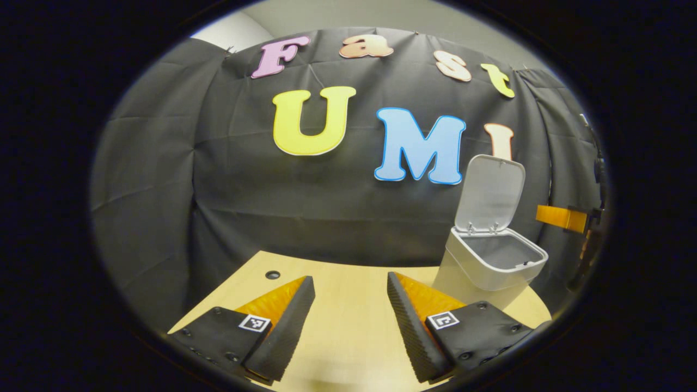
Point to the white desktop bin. (473, 272)
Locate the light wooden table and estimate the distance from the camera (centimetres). (349, 272), 62.5 centimeters
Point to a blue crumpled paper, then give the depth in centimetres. I don't see the blue crumpled paper anywhere in the frame.
